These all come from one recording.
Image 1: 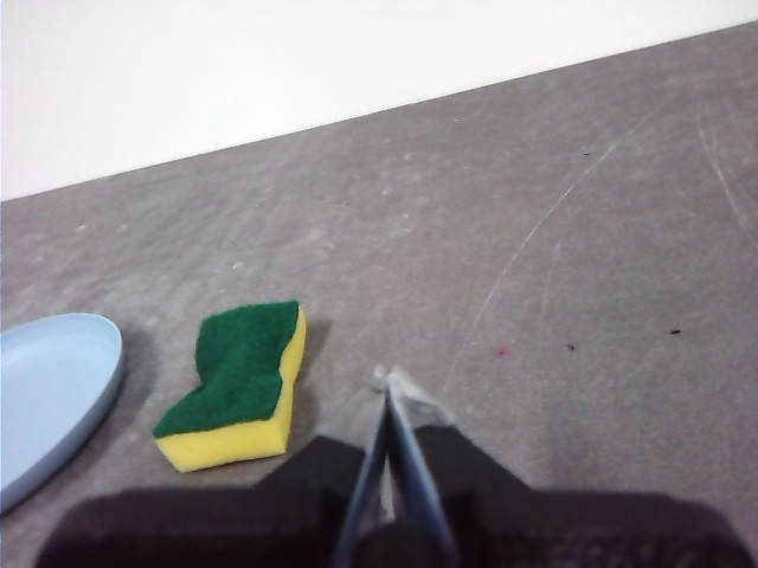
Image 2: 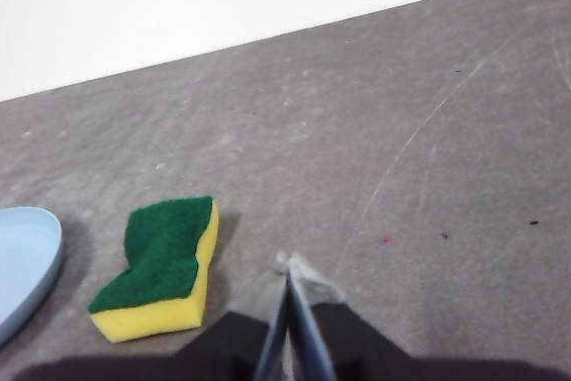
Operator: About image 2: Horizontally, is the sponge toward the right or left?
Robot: left
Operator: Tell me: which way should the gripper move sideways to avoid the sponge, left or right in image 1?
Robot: right
